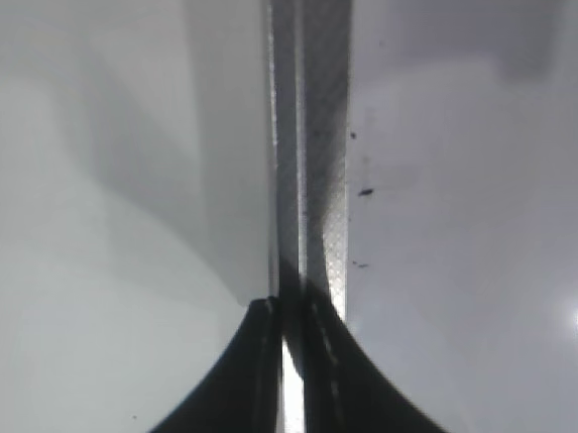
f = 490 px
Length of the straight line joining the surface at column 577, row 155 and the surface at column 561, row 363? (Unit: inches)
About 2.7 inches apart.
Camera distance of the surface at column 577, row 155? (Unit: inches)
The depth is 5.0 inches.
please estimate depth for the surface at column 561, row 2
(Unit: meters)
0.109 meters.
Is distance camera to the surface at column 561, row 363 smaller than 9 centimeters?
No.
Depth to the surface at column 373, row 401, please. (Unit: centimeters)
Looks like 7.7 centimeters.
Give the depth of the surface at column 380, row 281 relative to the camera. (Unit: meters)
Somewhere near 0.134 meters.
